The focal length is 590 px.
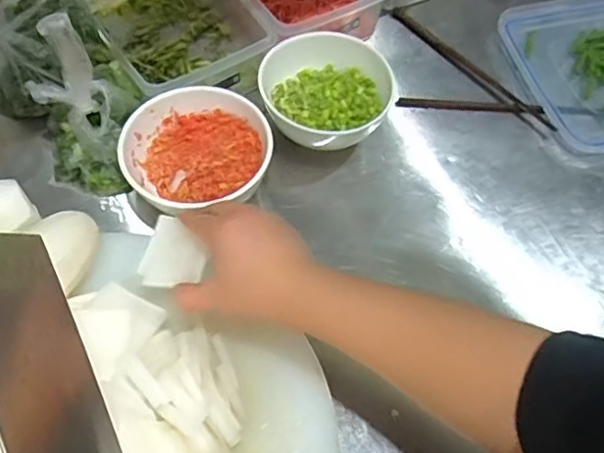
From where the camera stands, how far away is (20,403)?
27.0 cm

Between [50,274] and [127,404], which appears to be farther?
[127,404]

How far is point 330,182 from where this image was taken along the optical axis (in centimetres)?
61.1

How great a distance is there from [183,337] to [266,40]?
0.33 meters

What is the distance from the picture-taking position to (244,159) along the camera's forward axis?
553 mm

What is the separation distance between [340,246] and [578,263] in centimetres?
23.4

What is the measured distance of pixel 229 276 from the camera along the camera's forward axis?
434 mm

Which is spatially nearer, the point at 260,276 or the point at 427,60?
the point at 260,276

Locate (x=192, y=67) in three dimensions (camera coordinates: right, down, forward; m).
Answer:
(-0.126, -0.183, 0.674)

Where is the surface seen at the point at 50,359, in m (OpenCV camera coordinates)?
(-0.130, 0.069, 0.304)

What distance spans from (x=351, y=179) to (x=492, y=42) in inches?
10.65

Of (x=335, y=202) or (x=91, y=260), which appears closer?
(x=91, y=260)

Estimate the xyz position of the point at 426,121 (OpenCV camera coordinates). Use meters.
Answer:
(0.136, -0.116, 0.646)

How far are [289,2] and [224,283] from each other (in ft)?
1.40

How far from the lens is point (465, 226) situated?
60.5 centimetres

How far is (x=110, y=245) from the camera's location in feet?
1.68

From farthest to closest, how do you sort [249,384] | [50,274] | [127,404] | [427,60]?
1. [427,60]
2. [249,384]
3. [127,404]
4. [50,274]

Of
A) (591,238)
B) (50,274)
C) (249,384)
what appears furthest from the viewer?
(591,238)

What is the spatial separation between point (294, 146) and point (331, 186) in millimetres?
57

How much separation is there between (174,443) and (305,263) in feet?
0.52

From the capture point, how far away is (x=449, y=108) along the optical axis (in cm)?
65.3

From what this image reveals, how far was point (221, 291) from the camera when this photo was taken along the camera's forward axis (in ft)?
1.45

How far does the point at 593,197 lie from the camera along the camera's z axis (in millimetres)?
609
